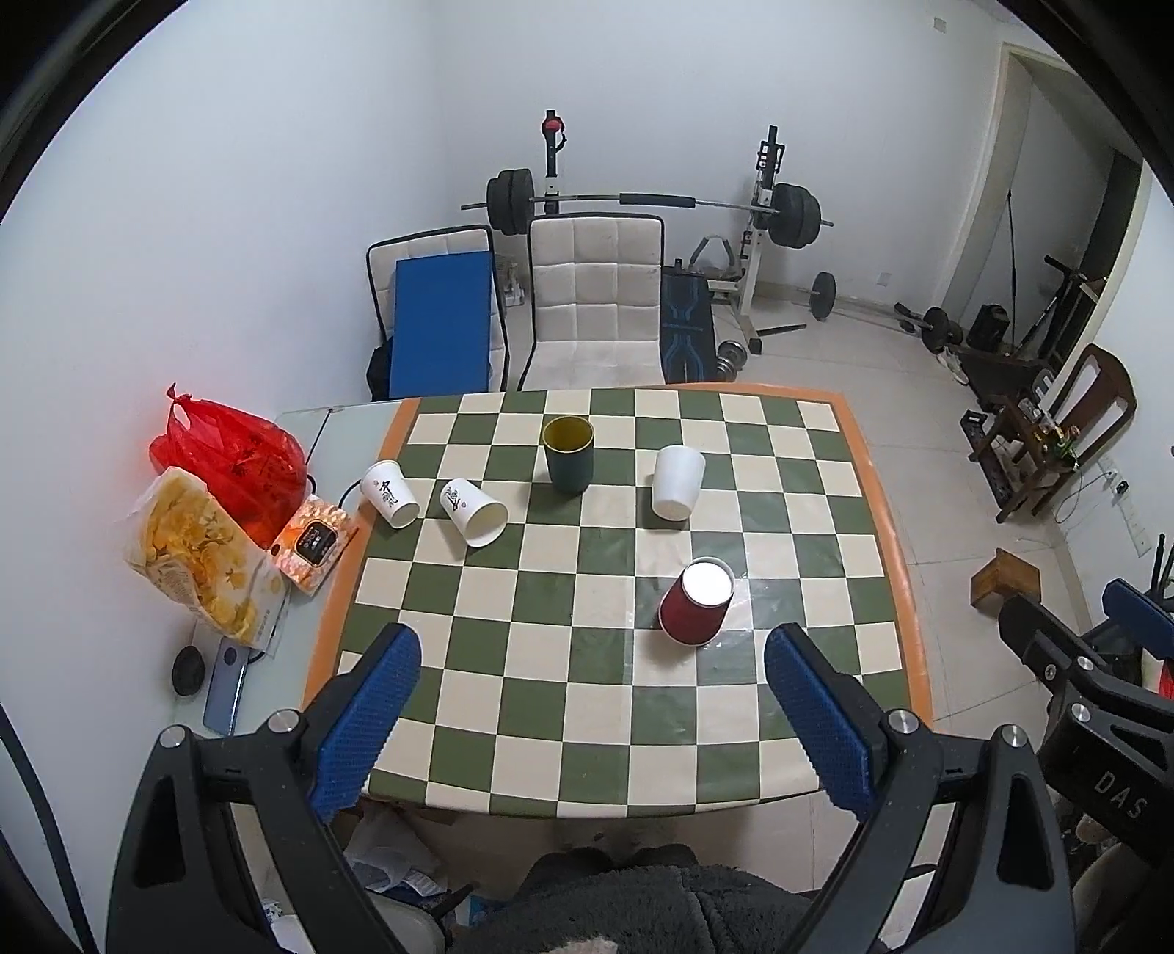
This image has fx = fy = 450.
Which side of the phone located at x=227, y=685 would you tap to send it toward the middle of the picture, right or left?

left

Does nudging the phone located at x=227, y=685 toward the left edge of the picture mean closing in on the plain white cup located at x=677, y=481 sideways?

no

To make the centring error on the red bag located at x=227, y=459 worse, should the camera be rotated right or left?

right

